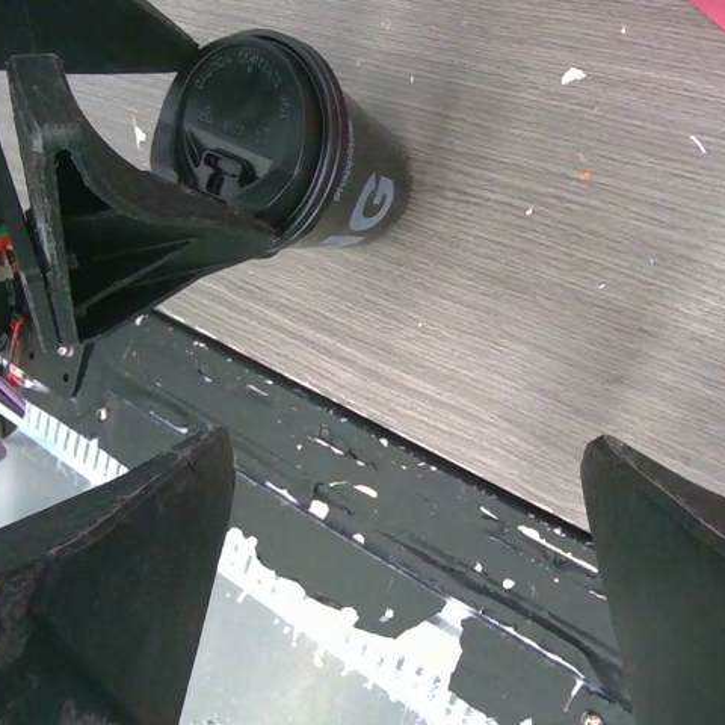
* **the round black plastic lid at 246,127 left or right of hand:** left
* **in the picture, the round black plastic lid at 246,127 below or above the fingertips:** above
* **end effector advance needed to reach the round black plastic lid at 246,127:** 0.148 meters
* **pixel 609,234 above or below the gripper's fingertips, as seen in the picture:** above
